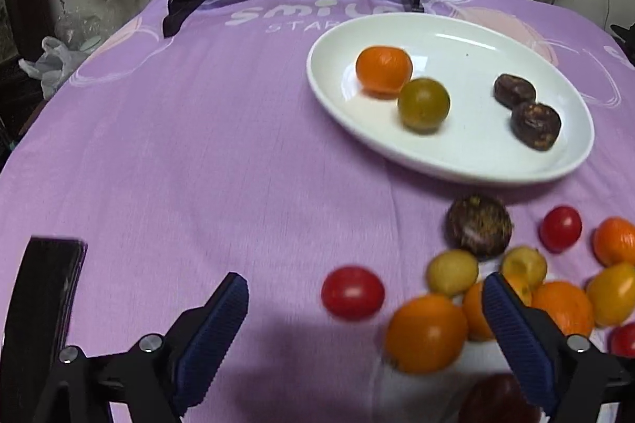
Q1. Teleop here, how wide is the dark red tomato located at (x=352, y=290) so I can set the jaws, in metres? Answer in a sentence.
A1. The real-world width of the dark red tomato located at (x=352, y=290) is close to 0.030 metres.

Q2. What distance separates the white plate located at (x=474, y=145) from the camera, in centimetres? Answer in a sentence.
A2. Seen from the camera, the white plate located at (x=474, y=145) lies at a depth of 23.0 centimetres.

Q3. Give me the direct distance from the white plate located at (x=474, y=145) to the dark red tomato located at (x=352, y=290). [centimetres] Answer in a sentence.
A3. The distance separating the white plate located at (x=474, y=145) and the dark red tomato located at (x=352, y=290) is roughly 14.7 centimetres.

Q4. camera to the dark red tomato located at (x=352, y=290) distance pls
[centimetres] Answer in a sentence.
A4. The depth of the dark red tomato located at (x=352, y=290) is 14.3 centimetres.

